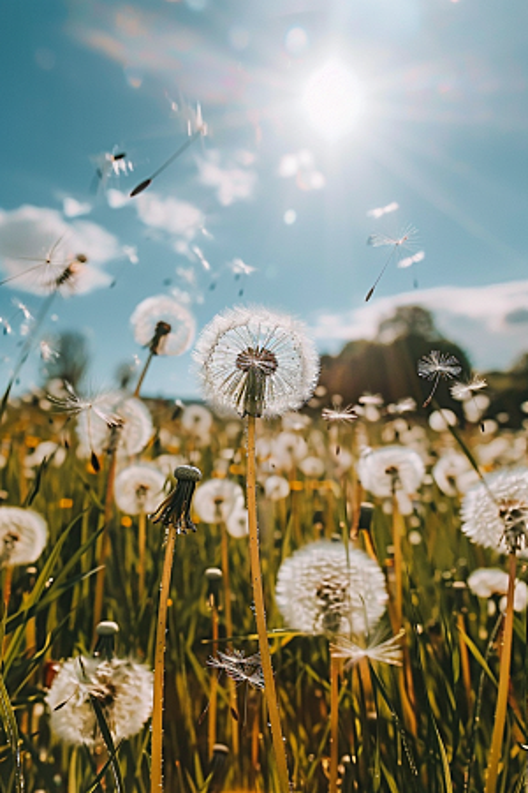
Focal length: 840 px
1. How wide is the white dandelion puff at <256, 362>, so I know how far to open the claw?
0.045 metres
